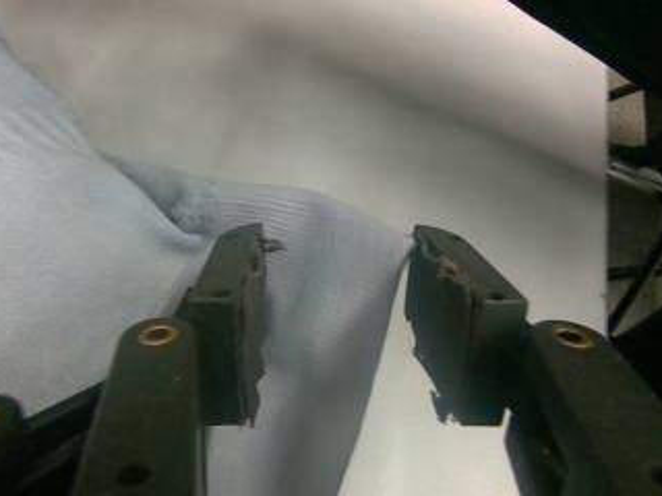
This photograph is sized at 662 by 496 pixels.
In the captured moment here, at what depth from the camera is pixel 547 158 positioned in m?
0.209

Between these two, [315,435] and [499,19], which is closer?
[315,435]

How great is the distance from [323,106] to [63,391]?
5.72 inches

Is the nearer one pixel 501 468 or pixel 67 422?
pixel 67 422

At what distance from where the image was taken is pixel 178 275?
13.1 cm

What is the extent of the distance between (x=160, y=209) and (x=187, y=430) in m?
0.115

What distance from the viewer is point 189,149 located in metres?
0.168

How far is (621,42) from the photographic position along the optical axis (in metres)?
0.165

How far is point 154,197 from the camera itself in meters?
0.154

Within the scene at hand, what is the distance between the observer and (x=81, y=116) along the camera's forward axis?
164 millimetres

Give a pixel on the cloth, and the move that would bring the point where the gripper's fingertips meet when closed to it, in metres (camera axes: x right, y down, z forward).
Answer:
[13,207], offset (-0.099, -0.020, 0.017)

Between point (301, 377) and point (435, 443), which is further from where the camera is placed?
point (435, 443)

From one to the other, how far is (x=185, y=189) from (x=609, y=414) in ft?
0.450

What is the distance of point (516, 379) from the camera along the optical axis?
77 mm

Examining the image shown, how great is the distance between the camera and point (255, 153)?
174mm

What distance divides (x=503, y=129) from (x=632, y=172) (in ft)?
4.166

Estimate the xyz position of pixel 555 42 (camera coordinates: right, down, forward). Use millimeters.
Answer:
(119, -110, 249)

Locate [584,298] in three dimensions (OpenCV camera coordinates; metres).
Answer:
(0.097, 0.020, 0.180)
